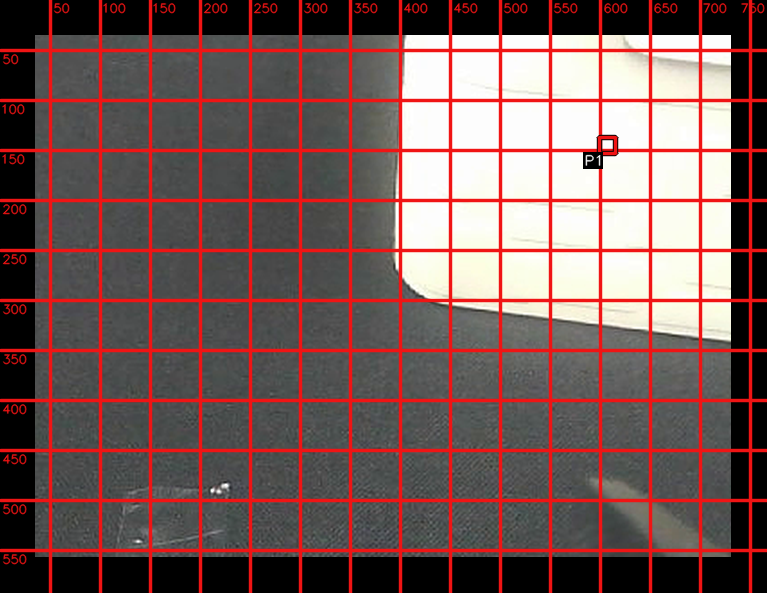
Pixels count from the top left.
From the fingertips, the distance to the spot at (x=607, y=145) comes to two hundred seventy millimetres.
